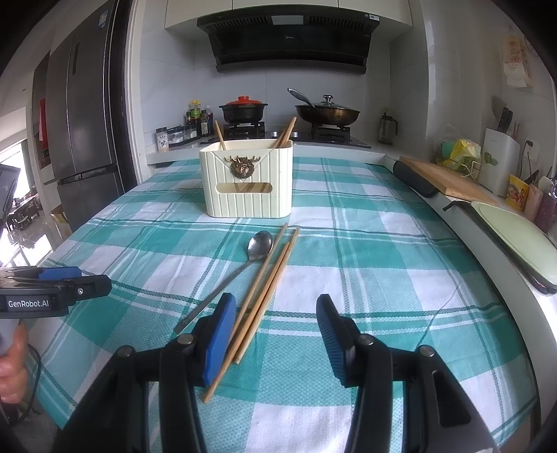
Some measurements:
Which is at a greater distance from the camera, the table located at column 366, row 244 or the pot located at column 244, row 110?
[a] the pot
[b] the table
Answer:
a
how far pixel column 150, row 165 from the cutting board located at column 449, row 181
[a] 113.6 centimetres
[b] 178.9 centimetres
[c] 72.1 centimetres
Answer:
a
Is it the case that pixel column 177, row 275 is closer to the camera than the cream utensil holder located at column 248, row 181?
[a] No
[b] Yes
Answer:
b
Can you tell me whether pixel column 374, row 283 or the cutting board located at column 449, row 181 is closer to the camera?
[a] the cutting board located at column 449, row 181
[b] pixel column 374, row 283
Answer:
b
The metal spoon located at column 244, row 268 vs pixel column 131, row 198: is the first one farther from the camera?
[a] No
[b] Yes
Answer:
a
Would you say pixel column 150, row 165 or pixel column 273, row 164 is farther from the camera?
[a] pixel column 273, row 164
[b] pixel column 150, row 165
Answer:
b
